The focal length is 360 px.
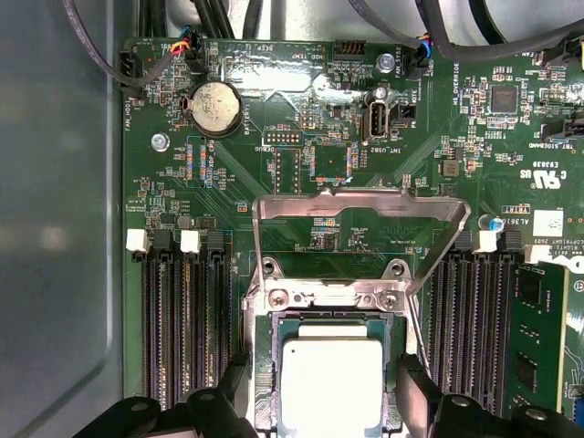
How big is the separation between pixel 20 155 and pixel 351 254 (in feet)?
0.394

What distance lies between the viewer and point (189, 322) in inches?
6.06

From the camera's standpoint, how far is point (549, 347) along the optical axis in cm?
13.1

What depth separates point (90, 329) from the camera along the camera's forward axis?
135 mm

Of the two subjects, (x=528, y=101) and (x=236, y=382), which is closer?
(x=236, y=382)

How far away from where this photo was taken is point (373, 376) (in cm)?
15.1

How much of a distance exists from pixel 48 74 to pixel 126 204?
0.192 feet

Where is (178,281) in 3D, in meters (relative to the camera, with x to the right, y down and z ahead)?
(-0.047, 0.023, 0.153)

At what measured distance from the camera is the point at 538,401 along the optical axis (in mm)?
135

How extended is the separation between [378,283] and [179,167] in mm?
97

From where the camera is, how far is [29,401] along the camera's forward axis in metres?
0.103

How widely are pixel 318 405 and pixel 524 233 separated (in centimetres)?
11.6

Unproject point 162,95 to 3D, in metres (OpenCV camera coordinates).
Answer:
(-0.054, -0.055, 0.152)

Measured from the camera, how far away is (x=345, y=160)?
0.506 ft

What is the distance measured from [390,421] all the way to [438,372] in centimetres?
3.0

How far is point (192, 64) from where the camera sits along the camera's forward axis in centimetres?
14.4

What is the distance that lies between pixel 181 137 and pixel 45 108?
5.3cm

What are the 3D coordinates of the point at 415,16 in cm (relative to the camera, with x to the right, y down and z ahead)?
(5.8, -9.6, 16.5)

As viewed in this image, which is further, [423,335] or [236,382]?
[423,335]

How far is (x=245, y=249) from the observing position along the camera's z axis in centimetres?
15.5

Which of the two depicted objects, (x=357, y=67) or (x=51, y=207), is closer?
(x=51, y=207)
